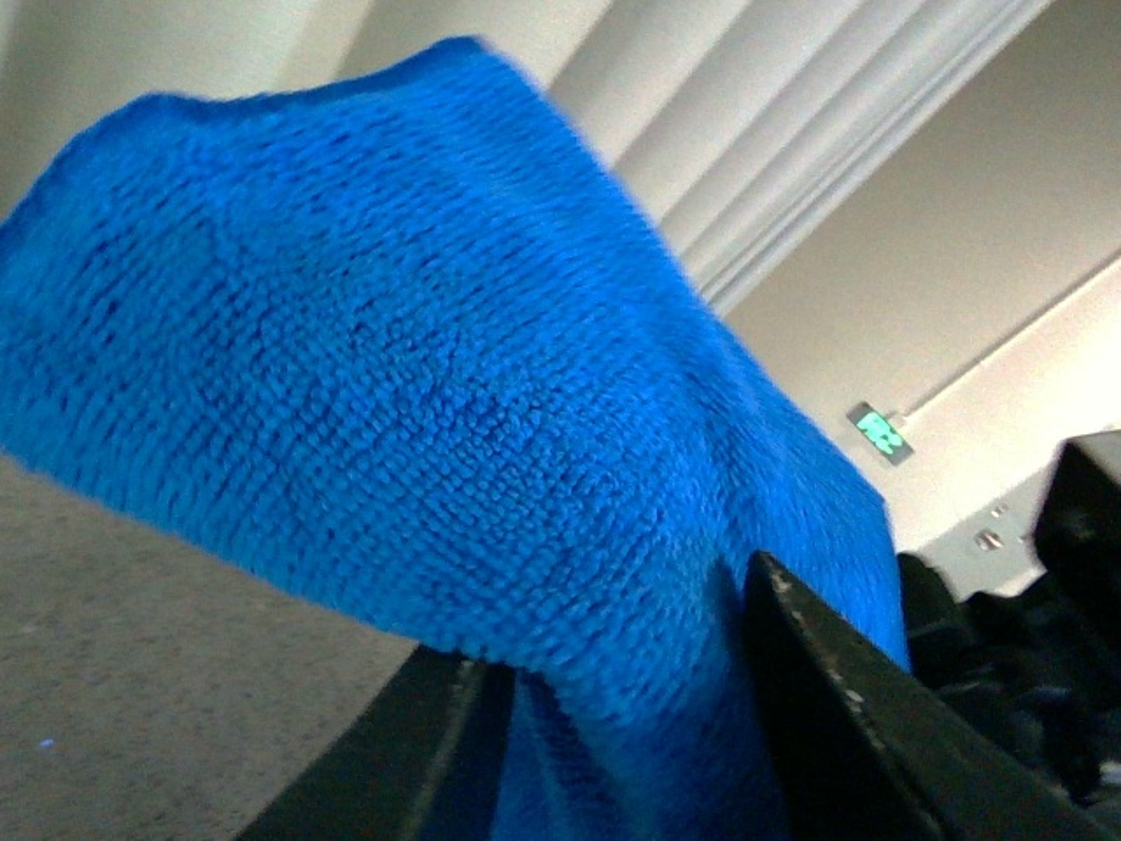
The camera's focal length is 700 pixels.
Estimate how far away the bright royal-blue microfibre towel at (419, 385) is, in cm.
8.1
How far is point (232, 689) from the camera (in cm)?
35.6
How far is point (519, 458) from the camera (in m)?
0.081
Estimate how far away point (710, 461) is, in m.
0.104
